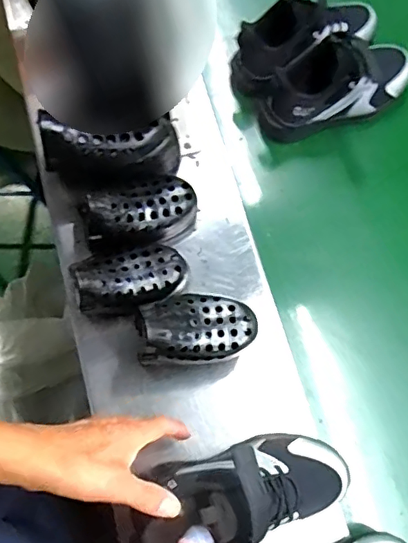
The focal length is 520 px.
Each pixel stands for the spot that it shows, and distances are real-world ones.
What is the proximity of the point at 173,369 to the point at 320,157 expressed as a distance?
0.36 m

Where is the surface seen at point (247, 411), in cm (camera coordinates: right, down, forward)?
(5.0, 15.9, 57.3)

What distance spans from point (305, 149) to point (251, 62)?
0.13m

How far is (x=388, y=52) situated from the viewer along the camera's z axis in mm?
700

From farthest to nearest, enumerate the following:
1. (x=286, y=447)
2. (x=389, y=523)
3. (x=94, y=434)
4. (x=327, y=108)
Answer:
(x=327, y=108) → (x=389, y=523) → (x=286, y=447) → (x=94, y=434)

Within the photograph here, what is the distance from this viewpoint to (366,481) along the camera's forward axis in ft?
1.93

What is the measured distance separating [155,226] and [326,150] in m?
0.28

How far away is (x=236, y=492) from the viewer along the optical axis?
1.439 feet

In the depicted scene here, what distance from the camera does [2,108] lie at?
969 millimetres

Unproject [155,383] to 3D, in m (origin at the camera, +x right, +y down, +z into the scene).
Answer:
(-0.055, 0.130, 0.589)

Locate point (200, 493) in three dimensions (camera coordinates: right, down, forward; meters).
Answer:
(-0.003, 0.196, 0.440)

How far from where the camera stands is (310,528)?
555mm

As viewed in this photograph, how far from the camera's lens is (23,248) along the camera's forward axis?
1.48 meters

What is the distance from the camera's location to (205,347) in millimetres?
508

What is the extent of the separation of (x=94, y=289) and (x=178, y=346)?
0.12 meters

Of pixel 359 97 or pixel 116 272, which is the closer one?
pixel 116 272

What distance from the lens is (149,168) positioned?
0.65 m

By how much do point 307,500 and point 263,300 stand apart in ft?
0.78

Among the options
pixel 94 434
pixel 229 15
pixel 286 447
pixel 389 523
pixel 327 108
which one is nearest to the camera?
pixel 94 434

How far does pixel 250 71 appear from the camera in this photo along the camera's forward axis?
724 millimetres

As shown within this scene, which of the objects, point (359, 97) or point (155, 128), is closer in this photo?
point (155, 128)

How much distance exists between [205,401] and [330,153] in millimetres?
387

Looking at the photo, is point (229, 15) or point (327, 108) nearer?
point (327, 108)
